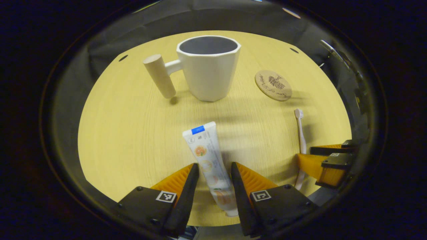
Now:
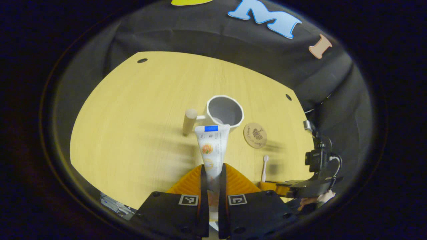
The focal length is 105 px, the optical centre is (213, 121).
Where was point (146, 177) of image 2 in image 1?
[135, 172]
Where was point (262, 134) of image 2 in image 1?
[283, 82]
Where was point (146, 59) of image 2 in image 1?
[127, 55]
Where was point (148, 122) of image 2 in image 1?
[130, 104]
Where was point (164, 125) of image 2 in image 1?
[146, 100]
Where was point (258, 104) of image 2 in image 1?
[262, 54]
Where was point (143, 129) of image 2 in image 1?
[126, 113]
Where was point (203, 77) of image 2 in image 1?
hidden
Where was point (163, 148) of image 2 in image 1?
[146, 128]
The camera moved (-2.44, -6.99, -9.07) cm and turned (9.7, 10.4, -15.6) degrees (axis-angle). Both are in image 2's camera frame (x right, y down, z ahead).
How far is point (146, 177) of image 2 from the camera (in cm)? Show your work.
In image 1: (135, 172)
Lens distortion: too large to triangulate
Estimated depth ≈ 17.1 cm
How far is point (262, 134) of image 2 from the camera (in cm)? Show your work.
In image 1: (283, 82)
Lens distortion: too large to triangulate
Estimated depth ≈ 31.0 cm
